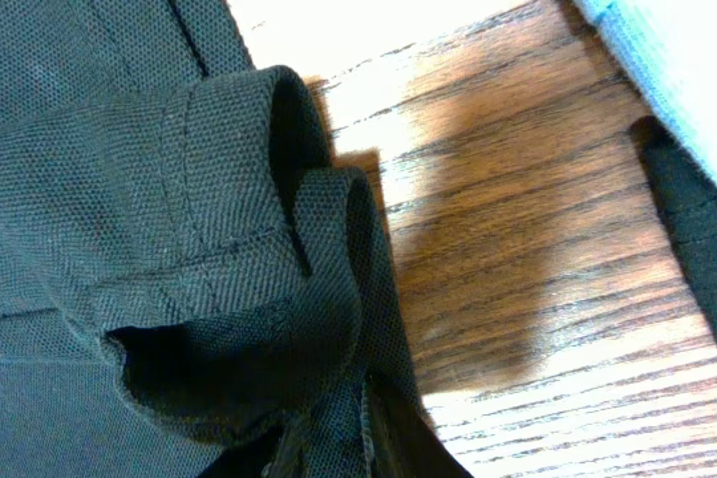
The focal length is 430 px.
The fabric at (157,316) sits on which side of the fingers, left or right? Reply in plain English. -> With the gripper as reference, the fabric at (157,316) sits to the left.
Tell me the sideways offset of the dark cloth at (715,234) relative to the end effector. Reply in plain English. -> I need to move sideways to line up with the dark cloth at (715,234), and the move is 64 millimetres to the right.
